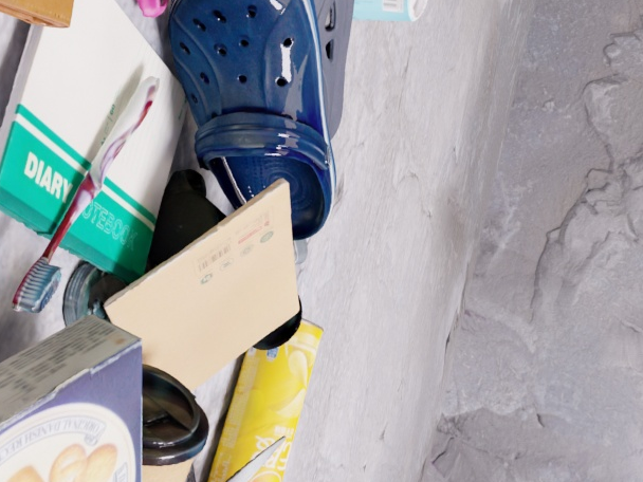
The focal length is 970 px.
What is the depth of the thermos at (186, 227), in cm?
79.0
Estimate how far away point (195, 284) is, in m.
0.71
